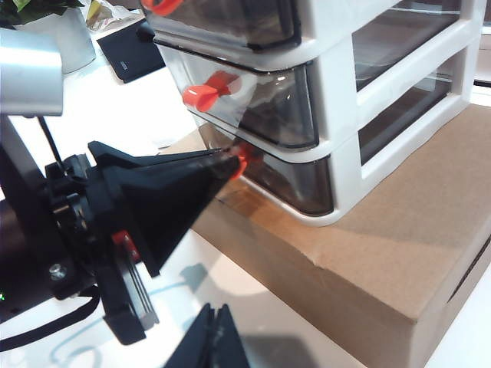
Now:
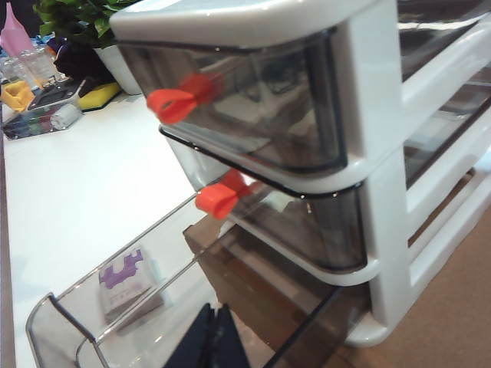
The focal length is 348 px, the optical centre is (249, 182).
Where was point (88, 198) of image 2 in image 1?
hidden
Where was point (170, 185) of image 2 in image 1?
hidden
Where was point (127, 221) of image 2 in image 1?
hidden
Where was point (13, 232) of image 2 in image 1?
out of view
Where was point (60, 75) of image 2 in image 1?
out of view
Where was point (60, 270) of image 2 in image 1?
hidden
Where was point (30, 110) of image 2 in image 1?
out of view
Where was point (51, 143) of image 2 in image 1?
out of view
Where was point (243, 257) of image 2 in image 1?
hidden
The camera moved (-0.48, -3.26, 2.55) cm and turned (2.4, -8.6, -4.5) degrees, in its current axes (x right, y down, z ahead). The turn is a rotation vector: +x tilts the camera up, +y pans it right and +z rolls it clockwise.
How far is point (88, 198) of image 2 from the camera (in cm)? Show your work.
Same point in image 1: hidden, so can't triangulate
Depth ≈ 55.5 cm
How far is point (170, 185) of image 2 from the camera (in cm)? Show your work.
Same point in image 1: hidden, so can't triangulate
Depth ≈ 51.5 cm
